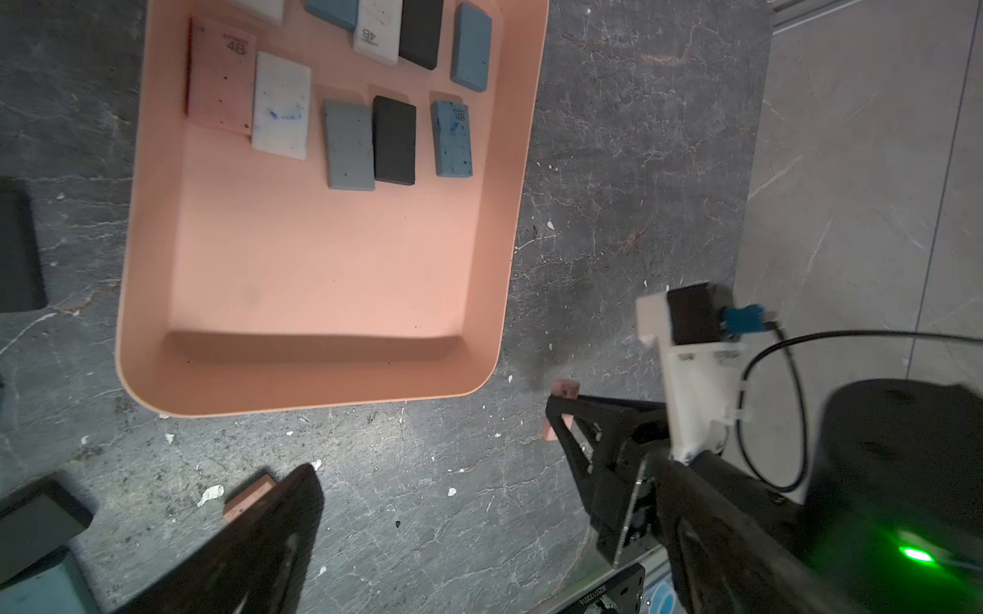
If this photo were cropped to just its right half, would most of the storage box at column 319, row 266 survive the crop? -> No
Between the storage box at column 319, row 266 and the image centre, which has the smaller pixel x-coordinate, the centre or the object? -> The object
